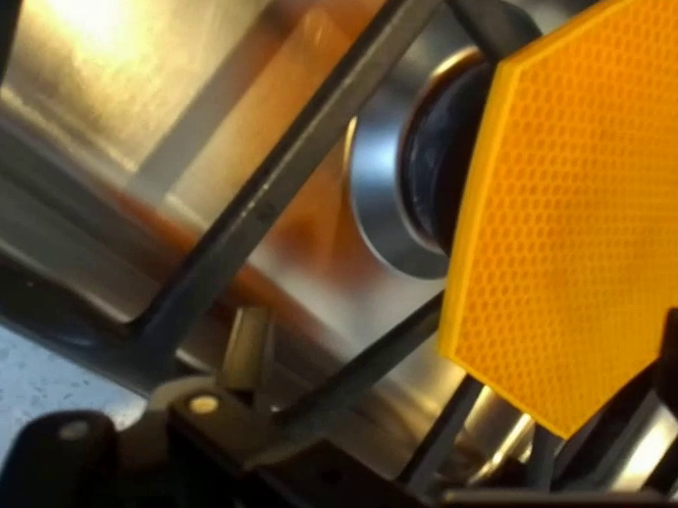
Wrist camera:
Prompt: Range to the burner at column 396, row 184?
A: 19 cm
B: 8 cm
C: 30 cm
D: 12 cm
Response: C

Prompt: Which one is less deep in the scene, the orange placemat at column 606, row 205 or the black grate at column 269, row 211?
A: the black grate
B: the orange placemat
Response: A

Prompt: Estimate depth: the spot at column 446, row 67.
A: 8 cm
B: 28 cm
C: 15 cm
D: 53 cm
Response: B

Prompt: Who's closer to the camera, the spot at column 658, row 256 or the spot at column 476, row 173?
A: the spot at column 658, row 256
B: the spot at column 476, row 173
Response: B

